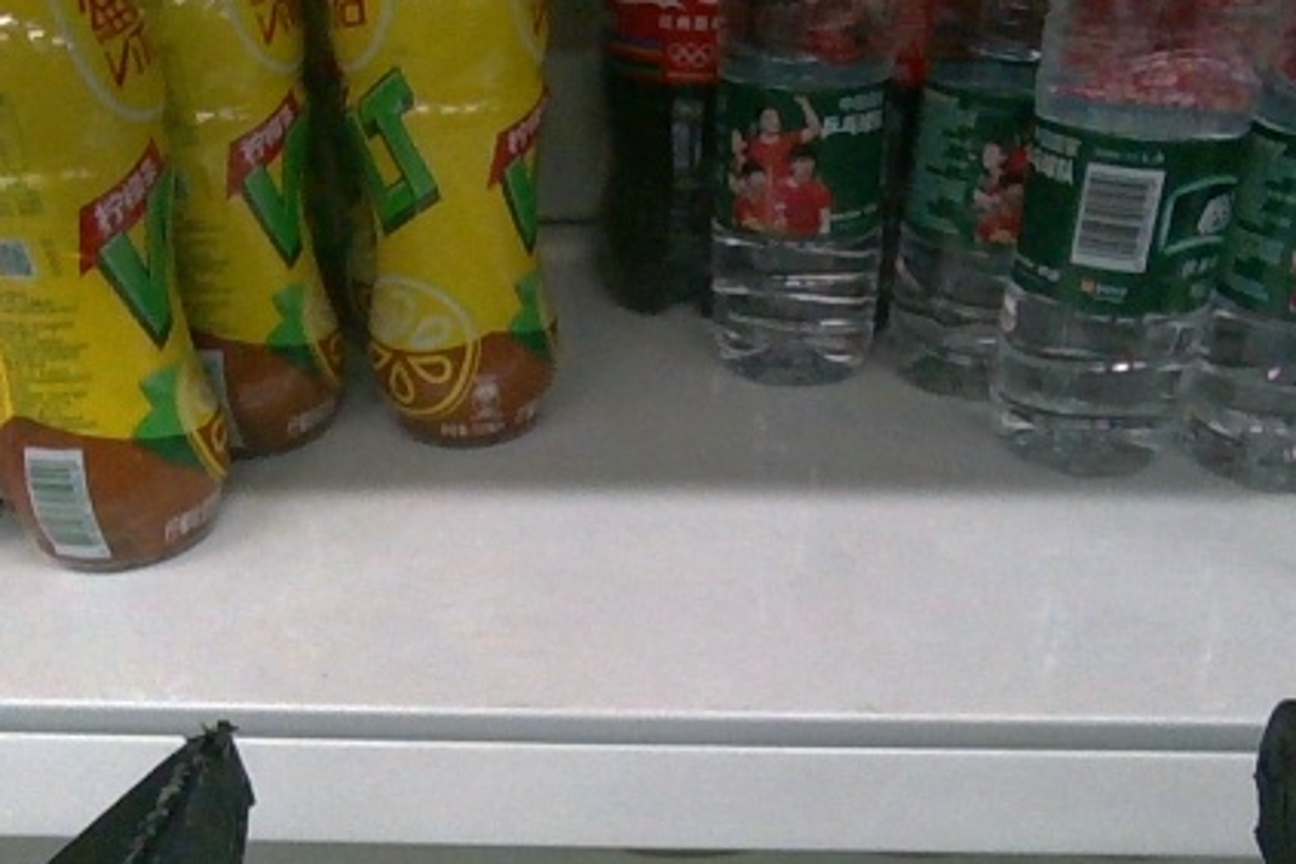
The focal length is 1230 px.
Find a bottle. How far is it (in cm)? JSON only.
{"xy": [1162, 1], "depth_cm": 34.7}
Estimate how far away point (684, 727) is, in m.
0.318
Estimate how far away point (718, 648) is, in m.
0.342
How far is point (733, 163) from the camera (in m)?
0.448
